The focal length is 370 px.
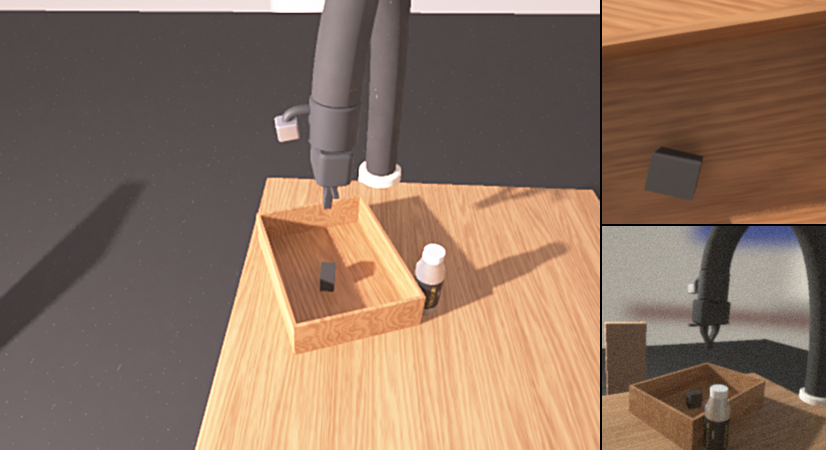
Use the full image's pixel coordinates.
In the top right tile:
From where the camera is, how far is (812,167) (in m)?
0.274

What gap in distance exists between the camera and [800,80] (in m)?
0.271

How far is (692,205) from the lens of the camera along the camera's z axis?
0.910ft

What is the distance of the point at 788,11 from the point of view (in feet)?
0.684

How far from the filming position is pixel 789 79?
27.1 cm

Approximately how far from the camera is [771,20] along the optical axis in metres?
0.213

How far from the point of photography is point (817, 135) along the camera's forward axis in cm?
27.3

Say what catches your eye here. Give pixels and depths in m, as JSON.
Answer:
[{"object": "bin", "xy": [720, 94], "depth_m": 0.273}, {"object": "block", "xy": [674, 173], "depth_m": 0.239}]

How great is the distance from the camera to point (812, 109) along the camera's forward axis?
0.892 feet
